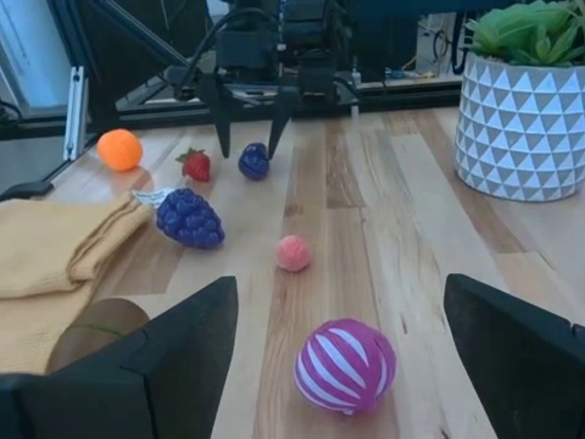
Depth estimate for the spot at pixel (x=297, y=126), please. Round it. 62 centimeters
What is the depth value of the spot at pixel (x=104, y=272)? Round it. 34 centimeters
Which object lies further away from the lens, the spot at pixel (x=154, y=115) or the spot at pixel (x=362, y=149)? the spot at pixel (x=154, y=115)
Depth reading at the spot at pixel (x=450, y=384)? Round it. 22 centimeters
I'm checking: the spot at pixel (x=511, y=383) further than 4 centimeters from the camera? yes
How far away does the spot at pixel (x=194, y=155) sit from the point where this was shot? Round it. 48 centimeters
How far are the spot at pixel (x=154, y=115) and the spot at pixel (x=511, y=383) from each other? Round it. 69 centimeters
